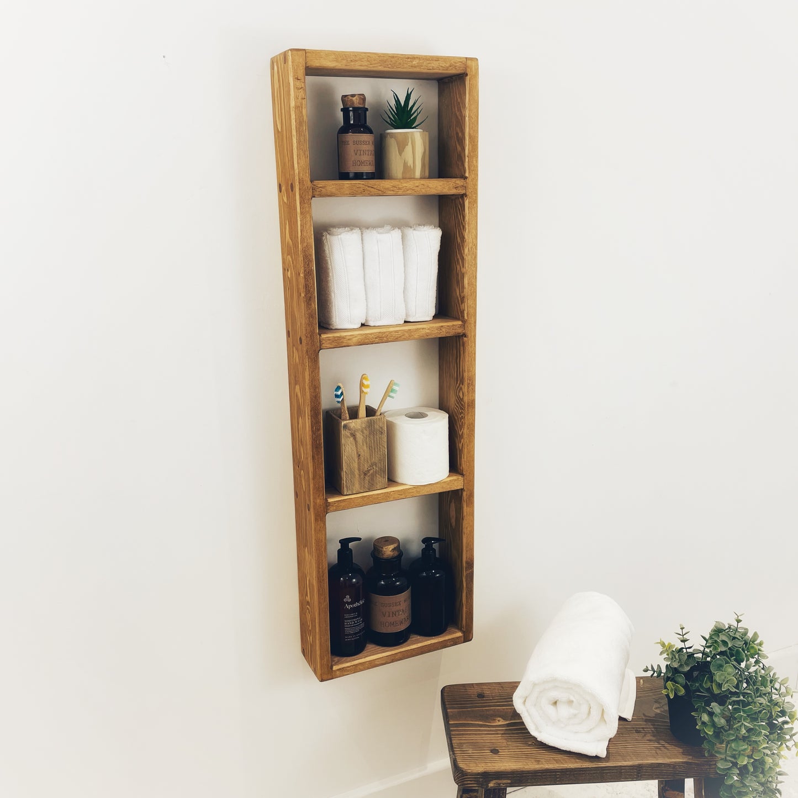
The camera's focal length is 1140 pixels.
how long the amber pump bottle at <346, 603> is, in cm? Number only.

19

How far should the jaws open to grab the wooden toothbrush holder, in cm? Number only.

10

Jaw opening for the amber pump bottle at <346, 603>, in cm? Number only.

6

